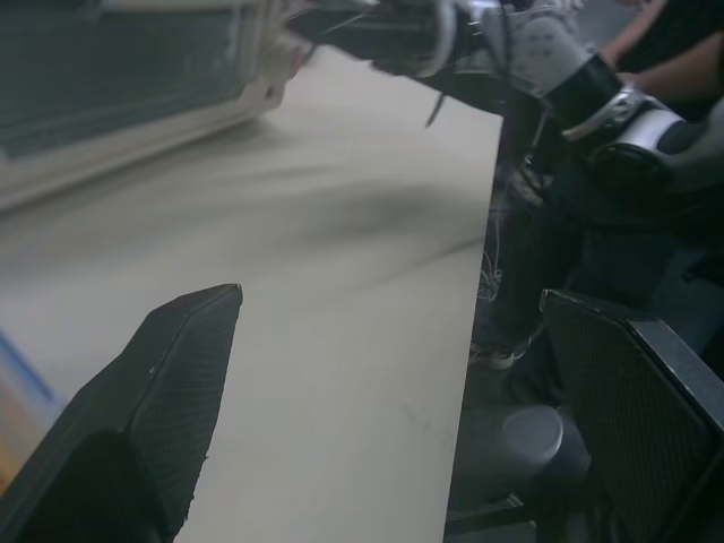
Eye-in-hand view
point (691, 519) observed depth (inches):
2.4
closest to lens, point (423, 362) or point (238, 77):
point (423, 362)
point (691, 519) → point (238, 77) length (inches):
17.1
